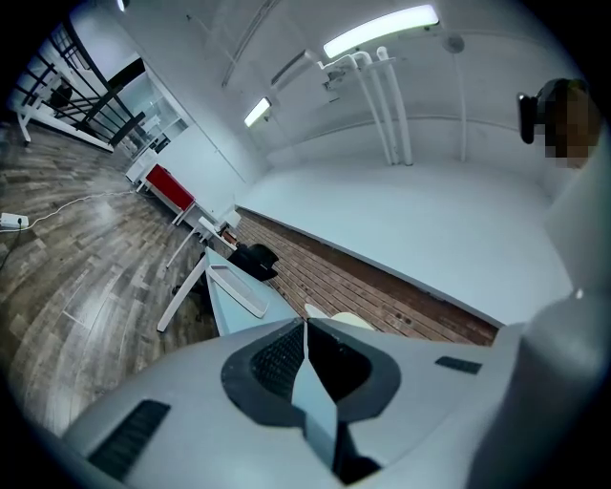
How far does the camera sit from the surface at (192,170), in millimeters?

3037 mm

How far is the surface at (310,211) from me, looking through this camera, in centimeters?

175.3 cm

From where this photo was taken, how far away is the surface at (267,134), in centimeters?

309.7 cm

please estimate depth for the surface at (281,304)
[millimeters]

1083 mm

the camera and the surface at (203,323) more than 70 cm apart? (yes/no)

yes

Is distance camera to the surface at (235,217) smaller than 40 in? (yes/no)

no

